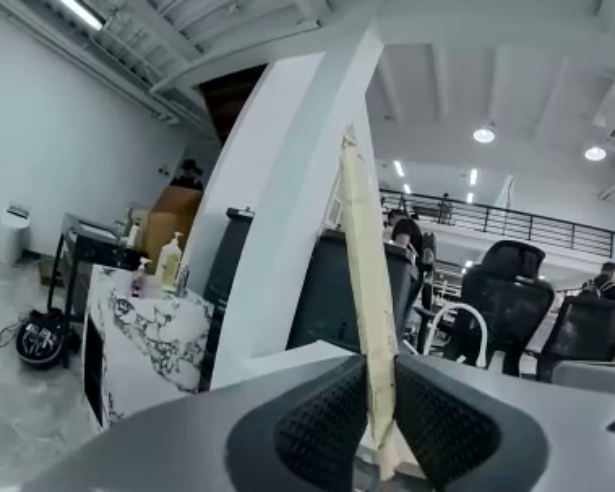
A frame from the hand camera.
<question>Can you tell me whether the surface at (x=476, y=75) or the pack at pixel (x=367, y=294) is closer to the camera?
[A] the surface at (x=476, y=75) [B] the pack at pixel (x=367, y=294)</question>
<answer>B</answer>
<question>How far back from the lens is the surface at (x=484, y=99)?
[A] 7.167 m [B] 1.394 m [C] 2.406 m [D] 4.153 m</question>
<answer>D</answer>
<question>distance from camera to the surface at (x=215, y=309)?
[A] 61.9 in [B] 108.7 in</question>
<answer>A</answer>
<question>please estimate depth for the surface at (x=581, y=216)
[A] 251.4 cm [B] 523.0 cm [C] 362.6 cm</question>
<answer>C</answer>
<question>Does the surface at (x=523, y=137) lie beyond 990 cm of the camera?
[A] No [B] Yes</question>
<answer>A</answer>
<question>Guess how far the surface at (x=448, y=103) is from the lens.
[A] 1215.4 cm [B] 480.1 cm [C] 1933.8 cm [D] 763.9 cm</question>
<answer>B</answer>
